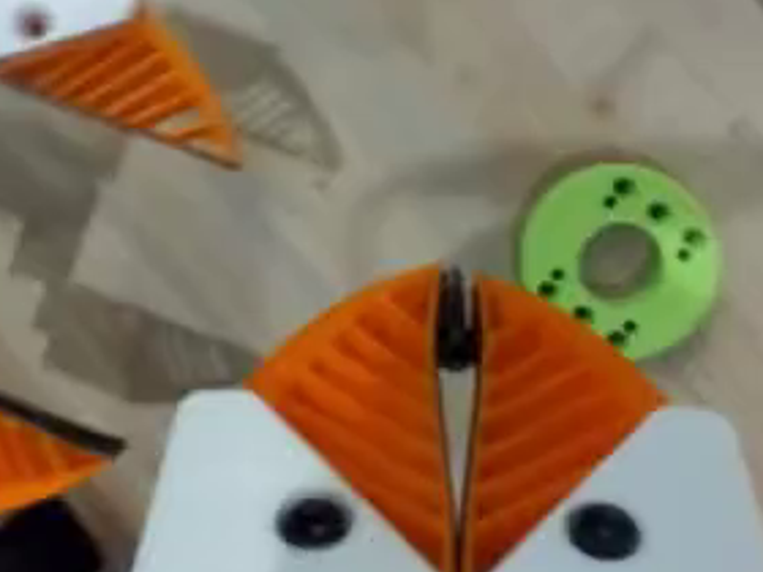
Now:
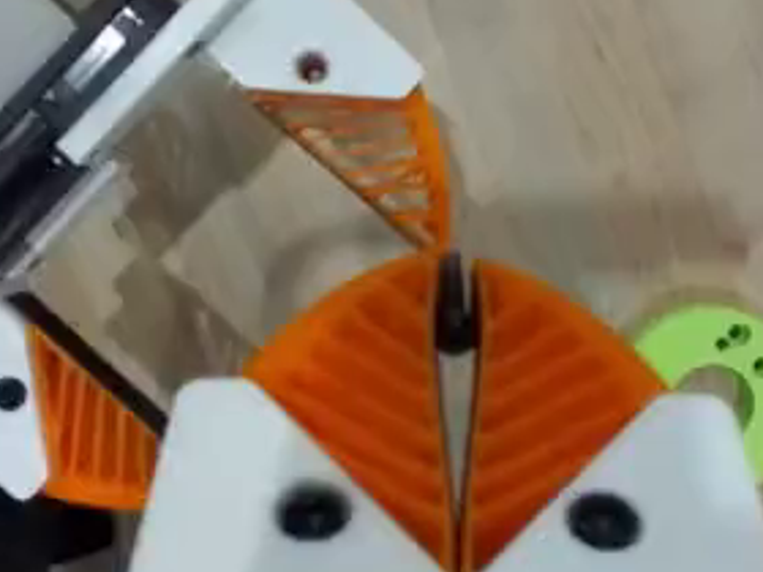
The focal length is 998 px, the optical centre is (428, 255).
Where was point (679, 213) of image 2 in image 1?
[528, 89]
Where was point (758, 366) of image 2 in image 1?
[654, 212]
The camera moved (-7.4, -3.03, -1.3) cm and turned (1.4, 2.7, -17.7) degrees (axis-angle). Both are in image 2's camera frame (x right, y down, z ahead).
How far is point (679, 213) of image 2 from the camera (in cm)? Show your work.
Same point in image 1: (528, 89)
Lens distortion: small
With the camera's turn undone = (528, 89) rotated by (-1.4, -2.7, 17.7) degrees = (523, 145)
Parallax in x = 523 - 679 = -156 px
Pixels from centre = 523 - 428 = 95 px
Depth = (focal length · move right - pixels from centre · move ahead) / parallax = (998 · (-7.4) - 95 · (-1.3)) / (-156) = (-7385.2 - (-123.5)) / (-156) = -7261.7 / (-156) = 46.5 cm
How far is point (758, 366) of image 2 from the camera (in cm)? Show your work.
Same point in image 1: (654, 212)
Lens distortion: small
With the camera's turn undone = (654, 212) rotated by (-1.4, -2.7, 17.7) degrees = (604, 299)
Parallax in x = 604 - 758 = -154 px
Pixels from centre = 604 - 428 = 176 px
Depth = (focal length · move right - pixels from centre · move ahead) / parallax = (998 · (-7.4) - 176 · (-1.3)) / (-154) = (-7385.2 - (-228.8)) / (-154) = -7156.4 / (-154) = 46.5 cm
